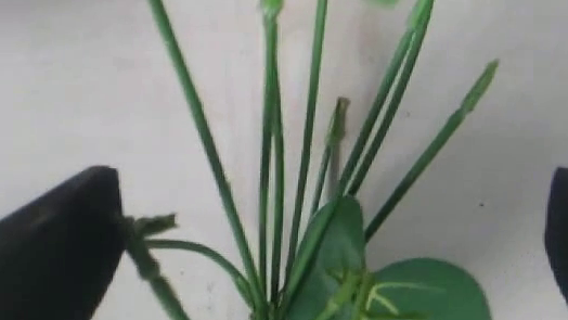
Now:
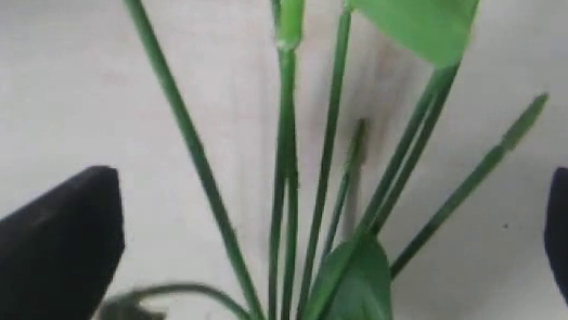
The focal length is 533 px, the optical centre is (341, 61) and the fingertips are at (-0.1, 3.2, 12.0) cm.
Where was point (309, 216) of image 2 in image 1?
[294, 189]
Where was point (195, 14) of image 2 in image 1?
[195, 6]
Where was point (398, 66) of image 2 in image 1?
[373, 53]
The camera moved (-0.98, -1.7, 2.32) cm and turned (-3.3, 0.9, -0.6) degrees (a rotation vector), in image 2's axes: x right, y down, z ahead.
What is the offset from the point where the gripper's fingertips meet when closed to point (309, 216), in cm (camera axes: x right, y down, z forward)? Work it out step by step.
In image 1: (294, 189)
Lens distortion: small
With the camera's turn undone = (294, 189) rotated by (3.3, -0.9, 0.6) degrees = (285, 157)
Parallax in y = 157 - 216 = -59 px
Pixels from centre = 157 - 61 = 96 px
Depth = (focal length * move down - pixels from centre * move ahead) / parallax = (533 * (-1.7) - 96 * 2.32) / (-59) = (-906.1 - 222.72) / (-59) = -1128.82 / (-59) = 19.1 cm
Right of the camera = (x - centre x) * depth / focal length = (309 - 341) * 19.1 / 533 = -1.1 cm
Down from the camera = (y - centre y) * depth / focal length = (216 - 61) * 19.1 / 533 = 5.6 cm
Offset = (right, down, depth) - fingertips = (-1.1, 5.6, 19.1) - (-0.1, 3.2, 12.0) = (-1.0, 2.4, 7.1) cm
Is that point where the fingertips would close? no
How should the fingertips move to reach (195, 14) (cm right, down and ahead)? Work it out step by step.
In image 1: (195, 6)
Lens distortion: small
With the camera's turn undone = (195, 6) rotated by (3.3, -0.9, 0.6) degrees = (186, -27)
Parallax in y = -27 - 14 = -41 px
Pixels from centre = -27 - 61 = -88 px
Depth = (focal length * move down - pixels from centre * move ahead) / parallax = (533 * (-1.7) - (-88) * 2.32) / (-41) = (-906.1 - (-204.16)) / (-41) = -701.94 / (-41) = 17.1 cm
Right of the camera = (x - centre x) * depth / focal length = (195 - 341) * 17.1 / 533 = -4.7 cm
Down from the camera = (y - centre y) * depth / focal length = (14 - 61) * 17.1 / 533 = -1.5 cm
Offset = (right, down, depth) - fingertips = (-4.7, -1.5, 17.1) - (-0.1, 3.2, 12.0) = (-4.6, -4.7, 5.1) cm
Is that point where the fingertips would close? no
